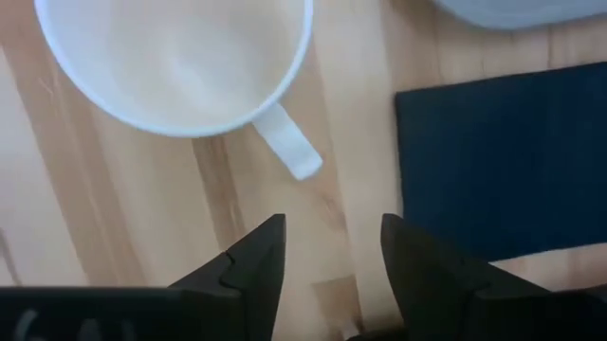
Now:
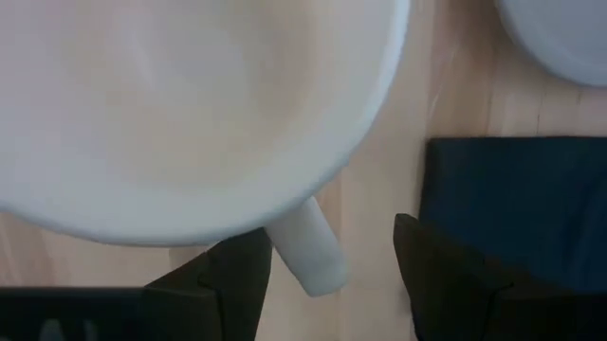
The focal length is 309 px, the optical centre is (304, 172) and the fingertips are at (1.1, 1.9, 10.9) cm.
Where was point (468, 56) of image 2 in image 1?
[409, 27]
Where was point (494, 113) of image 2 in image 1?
[444, 67]
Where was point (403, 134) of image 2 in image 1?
[373, 94]
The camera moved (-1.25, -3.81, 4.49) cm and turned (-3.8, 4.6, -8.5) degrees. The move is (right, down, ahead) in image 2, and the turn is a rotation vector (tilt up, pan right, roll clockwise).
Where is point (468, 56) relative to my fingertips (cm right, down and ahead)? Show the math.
In image 1: (409, 27)
Lens distortion: small
Corrected for the turn = (409, 27) rotated by (3.8, -4.6, 8.5) degrees = (407, 21)
Shift in x = 407 − 468 = -61 px
Pixels from centre = 407 − 304 = 103 px
Depth = (focal length × move right − pixels from centre × move ahead) / shift = (309 × (-1.25) − 103 × 4.49) / (-61) = (-386.25 − 462.47) / (-61) = -848.72 / (-61) = 13.9 cm
Right of the camera = (x − centre x) × depth / focal length = (468 − 304) × 13.9 / 309 = 7.4 cm
Down from the camera = (y − centre y) × depth / focal length = (56 − 172) × 13.9 / 309 = -5.2 cm
Offset = (right, down, depth) − fingertips = (7.4, -5.2, 13.9) − (1.1, 1.9, 10.9) = (6.3, -7.1, 3.0) cm
If I closed now, would that point be between the fingertips? no
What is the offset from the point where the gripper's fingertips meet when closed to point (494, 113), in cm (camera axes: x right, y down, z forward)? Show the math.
In image 1: (444, 67)
Lens distortion: small
Corrected for the turn = (444, 67) rotated by (3.8, -4.6, 8.5) degrees = (433, 68)
Shift in x = 433 − 494 = -61 px
Pixels from centre = 433 − 304 = 129 px
Depth = (focal length × move right − pixels from centre × move ahead) / shift = (309 × (-1.25) − 129 × 4.49) / (-61) = (-386.25 − 579.21) / (-61) = -965.46 / (-61) = 15.8 cm
Right of the camera = (x − centre x) × depth / focal length = (494 − 304) × 15.8 / 309 = 9.7 cm
Down from the camera = (y − centre y) × depth / focal length = (113 − 172) × 15.8 / 309 = -3.0 cm
Offset = (right, down, depth) − fingertips = (9.7, -3.0, 15.8) − (1.1, 1.9, 10.9) = (8.6, -4.9, 4.9) cm
If I closed now, would that point be between the fingertips? no
